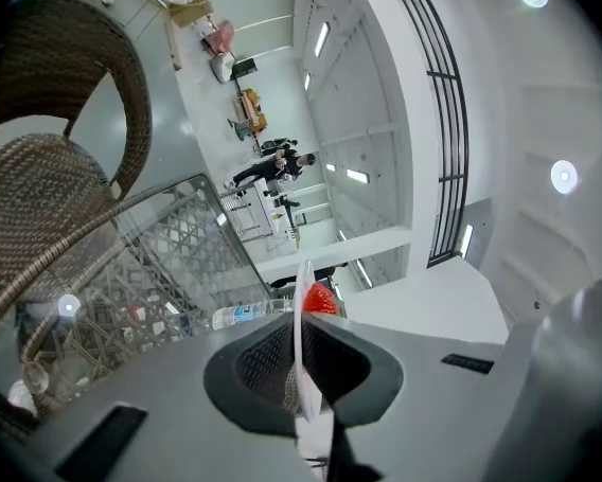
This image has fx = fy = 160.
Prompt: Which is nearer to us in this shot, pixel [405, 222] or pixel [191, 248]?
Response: Pixel [191, 248].

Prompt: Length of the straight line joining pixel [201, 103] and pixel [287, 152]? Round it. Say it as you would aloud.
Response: One hundred seventy-seven centimetres.

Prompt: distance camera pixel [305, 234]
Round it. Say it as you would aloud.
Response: Six hundred eleven centimetres.

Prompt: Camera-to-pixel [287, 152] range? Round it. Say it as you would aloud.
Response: Two hundred twenty-five centimetres.

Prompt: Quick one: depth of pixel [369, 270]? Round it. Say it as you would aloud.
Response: Four hundred sixty-nine centimetres.

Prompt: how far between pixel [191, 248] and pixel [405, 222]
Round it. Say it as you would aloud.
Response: Two hundred forty-nine centimetres.

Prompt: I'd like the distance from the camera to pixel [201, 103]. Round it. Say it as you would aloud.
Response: One hundred eighty-seven centimetres.

